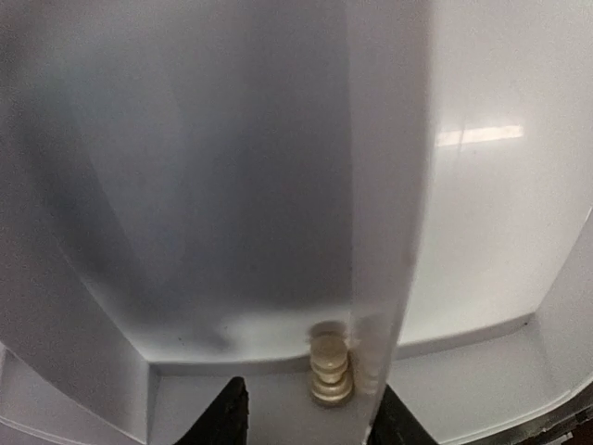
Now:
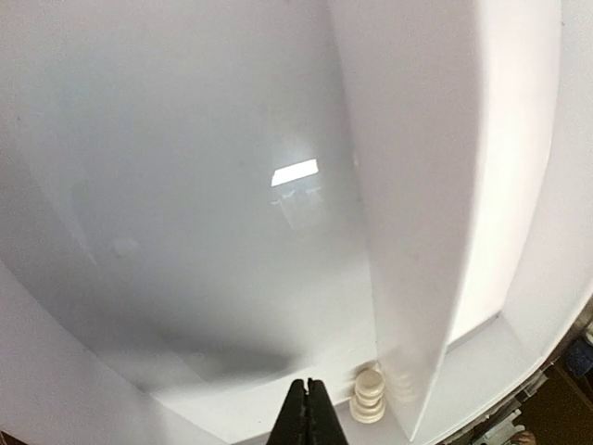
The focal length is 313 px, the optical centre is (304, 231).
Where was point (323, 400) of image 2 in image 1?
on the gripper
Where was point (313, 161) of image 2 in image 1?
moved
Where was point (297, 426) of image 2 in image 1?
on the gripper
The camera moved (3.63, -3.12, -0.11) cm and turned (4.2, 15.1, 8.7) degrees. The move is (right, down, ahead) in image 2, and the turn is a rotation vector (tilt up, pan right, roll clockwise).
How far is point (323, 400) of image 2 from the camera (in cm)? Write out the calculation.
Same point in image 1: it moves with the camera, so can't triangulate
Depth by eye ≈ 7.8 cm
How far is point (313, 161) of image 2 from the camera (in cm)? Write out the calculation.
Same point in image 1: it moved, so can't triangulate
Depth by eye ≈ 6.1 cm
